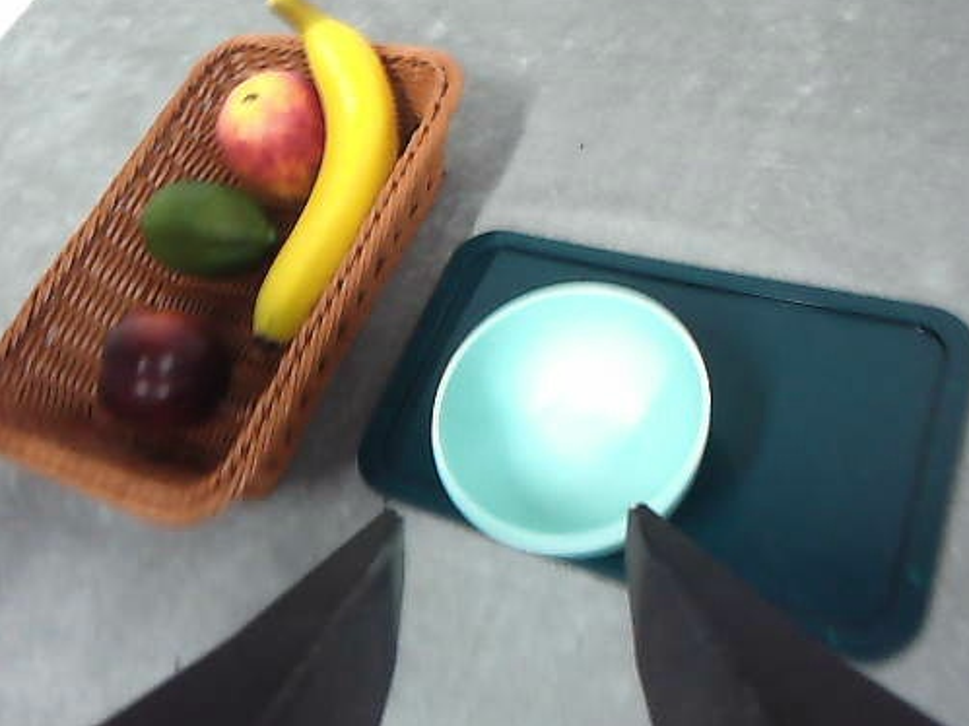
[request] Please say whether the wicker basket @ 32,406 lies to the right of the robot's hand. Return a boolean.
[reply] False
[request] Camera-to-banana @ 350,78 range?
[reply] Looking through the camera, the banana @ 350,78 is about 0.487 metres away.
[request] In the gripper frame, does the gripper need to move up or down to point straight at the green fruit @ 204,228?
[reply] In the gripper frame, pointing straight at the green fruit @ 204,228 requires the gripper to move down.
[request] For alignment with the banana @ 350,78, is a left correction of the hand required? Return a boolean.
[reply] True
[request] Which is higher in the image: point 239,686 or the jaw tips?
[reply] In the image, the jaw tips appear higher than point 239,686.
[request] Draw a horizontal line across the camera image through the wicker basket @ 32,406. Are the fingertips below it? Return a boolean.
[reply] True.
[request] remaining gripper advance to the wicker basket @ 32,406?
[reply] The forward distance from the fingertips along the approach axis to the wicker basket @ 32,406 is 0.330 metres.
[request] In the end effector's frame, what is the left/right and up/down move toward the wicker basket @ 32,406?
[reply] The alignment correction needed for the wicker basket @ 32,406 in gripper coordinates is 0.262 metres left and 0.143 metres down.
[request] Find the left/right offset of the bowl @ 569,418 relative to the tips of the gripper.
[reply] Taken left-right from the claw, the bowl @ 569,418 is located 0.028 metres right.
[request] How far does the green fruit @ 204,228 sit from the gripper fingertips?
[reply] Measured from the fingertips, the green fruit @ 204,228 is 0.410 metres away.
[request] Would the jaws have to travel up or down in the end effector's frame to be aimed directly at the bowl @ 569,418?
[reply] In the tool frame, the vertical direction toward the bowl @ 569,418 is down.
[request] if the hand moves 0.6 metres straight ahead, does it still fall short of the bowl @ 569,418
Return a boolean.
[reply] False
